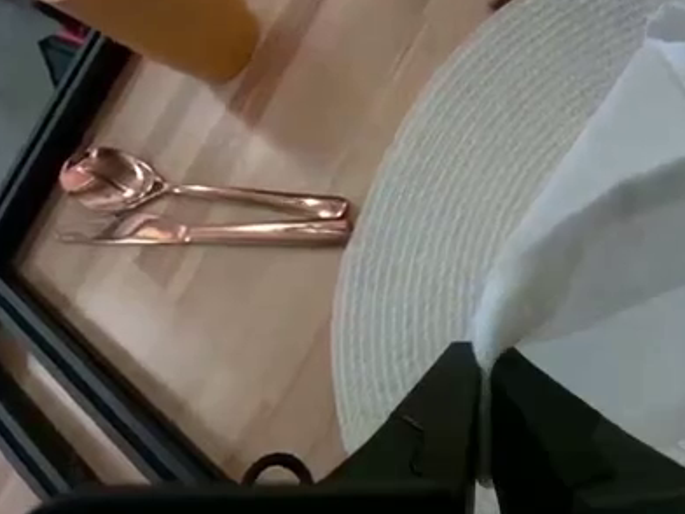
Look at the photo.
relative depth the surface at (166, 62) wrt the mat near (423, 210) (cm): 6
relative depth the surface at (117, 60) wrt the surface at (362, 189) (cm): 12
relative depth the surface at (27, 420) wrt the orange cup near (145, 2) (cm): 8
relative depth the surface at (60, 444) wrt the surface at (673, 425) (cm): 17
Euclidean distance the surface at (673, 425) to the orange cup near (145, 2) (cm): 31
depth at the surface at (72, 284) (cm): 40
the surface at (166, 62) / the surface at (117, 60) distance (cm): 10
line length the mat near (423, 210) to the surface at (27, 420) (cm): 28
